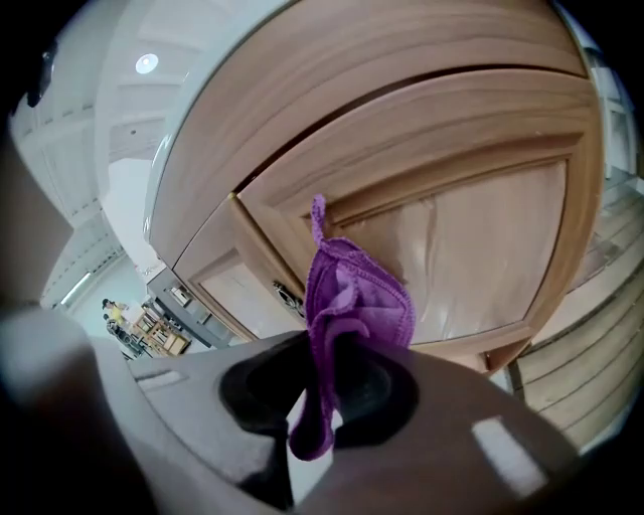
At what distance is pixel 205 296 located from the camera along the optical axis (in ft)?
0.843

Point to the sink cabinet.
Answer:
(483,241)

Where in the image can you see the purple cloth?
[355, 303]
